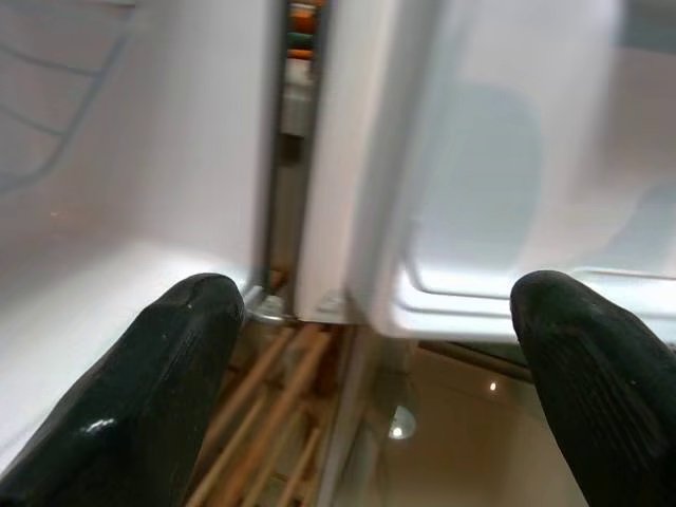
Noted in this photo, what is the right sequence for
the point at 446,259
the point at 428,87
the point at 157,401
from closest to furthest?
the point at 157,401 < the point at 428,87 < the point at 446,259

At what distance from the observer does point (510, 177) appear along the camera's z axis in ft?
0.842

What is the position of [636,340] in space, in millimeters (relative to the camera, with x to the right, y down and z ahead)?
(46, 14, 66)

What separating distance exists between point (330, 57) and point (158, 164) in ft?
0.468

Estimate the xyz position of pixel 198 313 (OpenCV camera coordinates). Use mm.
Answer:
(-25, 11, 76)

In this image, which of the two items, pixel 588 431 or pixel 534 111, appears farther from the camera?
pixel 534 111

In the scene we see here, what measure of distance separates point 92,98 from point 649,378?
330mm

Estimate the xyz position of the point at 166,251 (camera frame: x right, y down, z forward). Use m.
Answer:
(-0.127, -0.001, 0.310)

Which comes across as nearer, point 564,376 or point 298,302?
point 564,376

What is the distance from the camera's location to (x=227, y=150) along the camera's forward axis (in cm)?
27.5

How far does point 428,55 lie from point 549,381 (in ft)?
0.588

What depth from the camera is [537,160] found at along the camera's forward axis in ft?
0.847

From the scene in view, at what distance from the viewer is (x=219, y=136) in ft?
0.892

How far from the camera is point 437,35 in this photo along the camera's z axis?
0.208 m

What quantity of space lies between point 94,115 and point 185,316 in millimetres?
279

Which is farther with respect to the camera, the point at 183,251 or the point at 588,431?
the point at 183,251

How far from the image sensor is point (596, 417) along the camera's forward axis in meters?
0.067

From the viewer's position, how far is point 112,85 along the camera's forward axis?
27.7cm

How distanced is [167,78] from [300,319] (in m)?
0.187

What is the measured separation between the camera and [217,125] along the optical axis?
0.882 feet

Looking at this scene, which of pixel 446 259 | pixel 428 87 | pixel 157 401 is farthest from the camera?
pixel 446 259

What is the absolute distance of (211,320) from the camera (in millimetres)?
79

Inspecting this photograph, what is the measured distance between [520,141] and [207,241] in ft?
0.710
